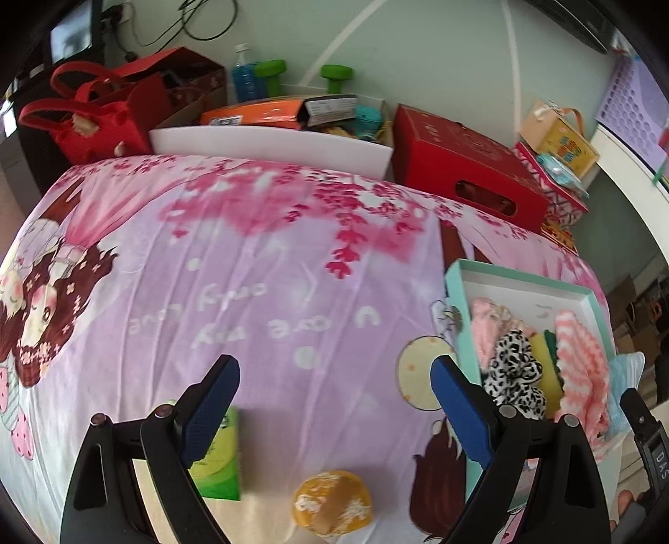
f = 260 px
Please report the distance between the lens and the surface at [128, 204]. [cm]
About 24.2 cm
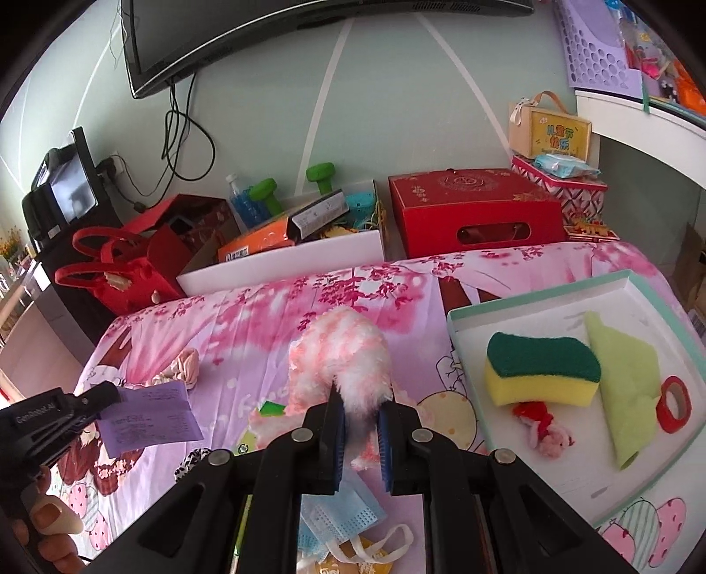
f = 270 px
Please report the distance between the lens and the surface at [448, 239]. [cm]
About 44.2 cm
